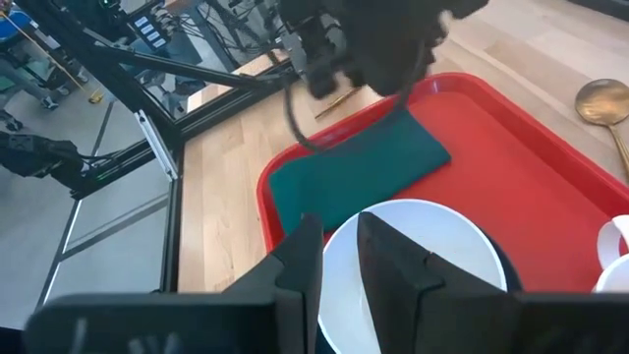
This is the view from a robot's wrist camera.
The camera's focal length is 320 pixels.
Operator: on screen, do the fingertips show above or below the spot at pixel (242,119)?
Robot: below
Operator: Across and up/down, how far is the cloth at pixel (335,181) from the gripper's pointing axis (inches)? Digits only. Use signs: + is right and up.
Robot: (0.8, -4.2)
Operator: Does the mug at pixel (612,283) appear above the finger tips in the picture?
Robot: no
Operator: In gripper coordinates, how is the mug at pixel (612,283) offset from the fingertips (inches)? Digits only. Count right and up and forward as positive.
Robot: (6.9, -2.9, 2.5)
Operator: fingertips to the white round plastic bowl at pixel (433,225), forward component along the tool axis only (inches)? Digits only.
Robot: 6.2
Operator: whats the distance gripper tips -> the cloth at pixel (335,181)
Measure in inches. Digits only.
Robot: 13.3
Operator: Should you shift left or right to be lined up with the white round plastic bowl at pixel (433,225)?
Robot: right
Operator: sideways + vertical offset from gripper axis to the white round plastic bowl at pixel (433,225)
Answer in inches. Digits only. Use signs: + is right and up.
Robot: (3.9, -3.4)
